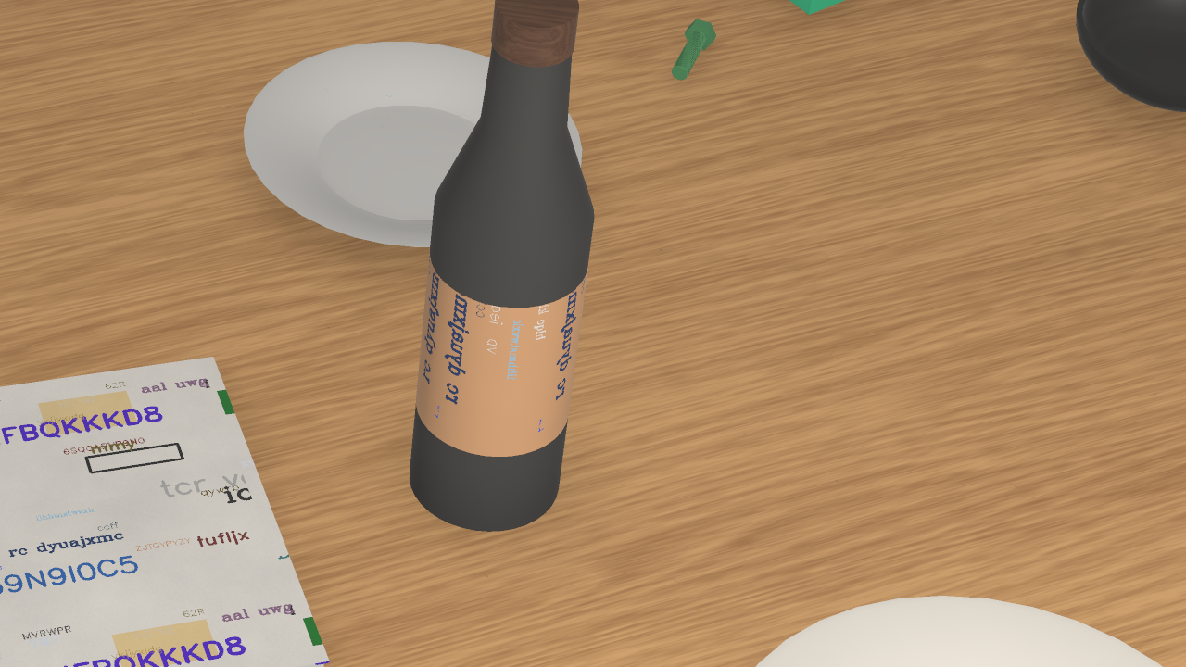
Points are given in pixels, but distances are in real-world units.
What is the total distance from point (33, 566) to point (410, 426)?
0.17 metres

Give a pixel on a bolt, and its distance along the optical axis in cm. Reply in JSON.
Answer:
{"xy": [693, 46], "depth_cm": 154.4}

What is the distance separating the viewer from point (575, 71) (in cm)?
153.6

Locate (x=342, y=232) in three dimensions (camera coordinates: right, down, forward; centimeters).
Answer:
(-10.7, -4.3, 140.2)

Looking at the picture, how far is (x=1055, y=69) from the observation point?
1578 mm

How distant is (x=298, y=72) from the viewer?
1.49m

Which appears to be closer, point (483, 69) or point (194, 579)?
point (194, 579)

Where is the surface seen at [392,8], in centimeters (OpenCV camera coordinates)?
(-9.5, -15.4, 156.0)

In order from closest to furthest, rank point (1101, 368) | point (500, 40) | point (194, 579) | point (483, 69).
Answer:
point (500, 40), point (194, 579), point (1101, 368), point (483, 69)

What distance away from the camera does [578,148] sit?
4.806 ft

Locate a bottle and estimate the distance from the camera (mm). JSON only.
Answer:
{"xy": [505, 287], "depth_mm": 1215}

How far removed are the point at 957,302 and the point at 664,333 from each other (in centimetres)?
13.4

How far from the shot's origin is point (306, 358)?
1.36 metres

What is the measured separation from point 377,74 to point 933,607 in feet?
1.30

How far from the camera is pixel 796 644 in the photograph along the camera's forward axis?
1.24 m

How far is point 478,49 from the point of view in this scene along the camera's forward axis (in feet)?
5.06

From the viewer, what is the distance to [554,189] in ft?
3.94

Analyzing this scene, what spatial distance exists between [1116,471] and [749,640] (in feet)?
0.63

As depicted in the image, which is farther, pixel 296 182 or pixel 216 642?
pixel 296 182
